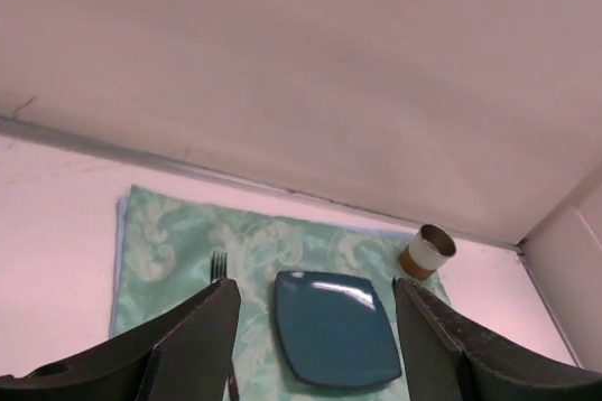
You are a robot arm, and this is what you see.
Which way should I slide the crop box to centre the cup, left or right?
right
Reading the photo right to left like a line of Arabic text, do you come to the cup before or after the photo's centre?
before
